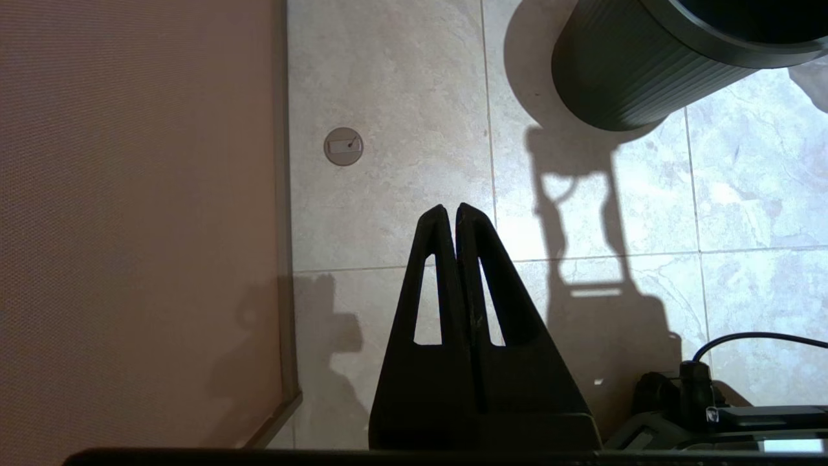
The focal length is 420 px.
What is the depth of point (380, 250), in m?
0.62
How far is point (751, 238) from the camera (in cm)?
62.7
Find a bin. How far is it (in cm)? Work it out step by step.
Position in the image: (621, 71)
Endpoints: (552, 65), (797, 65)
Size in the image = 797 − 552 = 245 px
Real size ≈ 29.6 cm
Depth = focal length × real size ÷ size in the image = 420 × 29.6 ÷ 245 = 50.7 cm
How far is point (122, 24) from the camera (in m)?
0.28
